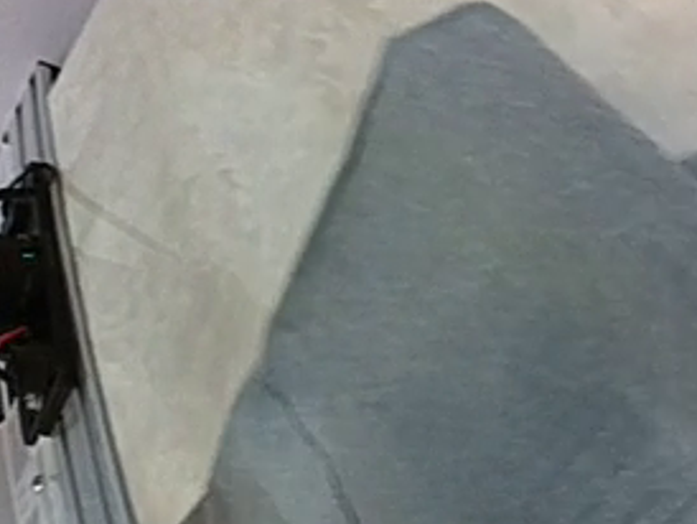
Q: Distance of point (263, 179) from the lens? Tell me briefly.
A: Point (263, 179) appears at a camera distance of 35 cm.
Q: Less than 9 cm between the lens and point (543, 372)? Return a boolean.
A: false
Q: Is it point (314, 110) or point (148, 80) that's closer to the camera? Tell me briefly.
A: Between point (314, 110) and point (148, 80), the one more in the foreground is point (314, 110).
